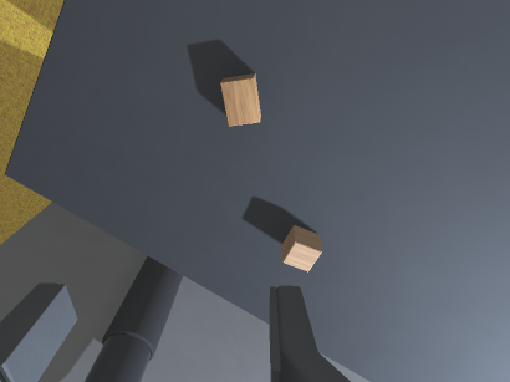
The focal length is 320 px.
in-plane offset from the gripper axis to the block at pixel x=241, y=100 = 1.1 centimeters right; 2.3 centimeters up
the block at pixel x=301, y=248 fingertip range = 28.9 centimeters
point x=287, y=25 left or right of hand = right
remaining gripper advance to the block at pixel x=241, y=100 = 24.2 centimeters
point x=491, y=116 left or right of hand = right
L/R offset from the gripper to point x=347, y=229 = 14.2 centimeters right
